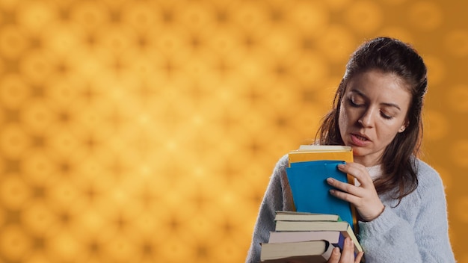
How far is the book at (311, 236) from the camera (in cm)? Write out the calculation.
Endpoints: (269, 234), (343, 240)
Real span: about 19.5 cm
Span in the image = sqrt((343 - 269)^2 + (240 - 234)^2) = 74 px
Focal length: about 1060 px
Depth = focal length * real span / span in the image = 1060 * 19.5 / 74 = 279.3 cm
